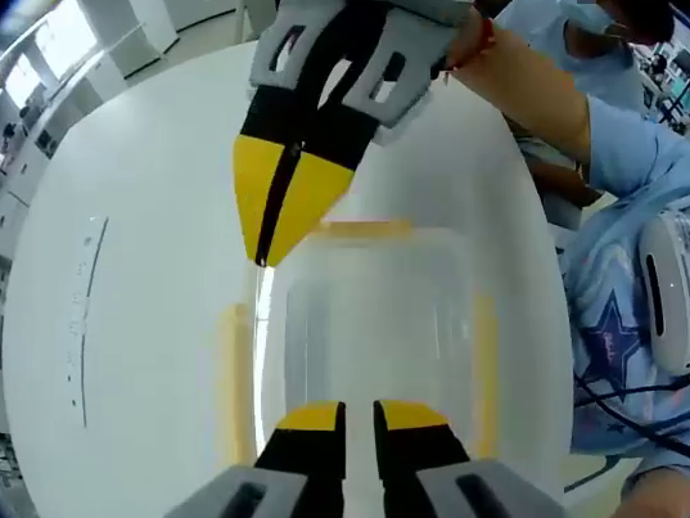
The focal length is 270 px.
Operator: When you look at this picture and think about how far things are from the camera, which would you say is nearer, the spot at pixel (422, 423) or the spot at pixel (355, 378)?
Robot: The spot at pixel (422, 423).
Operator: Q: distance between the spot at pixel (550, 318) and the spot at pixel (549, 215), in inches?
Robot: About 15.6 inches.
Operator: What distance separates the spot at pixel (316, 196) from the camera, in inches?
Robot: About 3.7 inches.
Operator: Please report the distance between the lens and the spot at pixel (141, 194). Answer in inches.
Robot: About 11.2 inches.
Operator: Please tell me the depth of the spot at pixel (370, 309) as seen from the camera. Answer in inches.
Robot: About 8.4 inches.
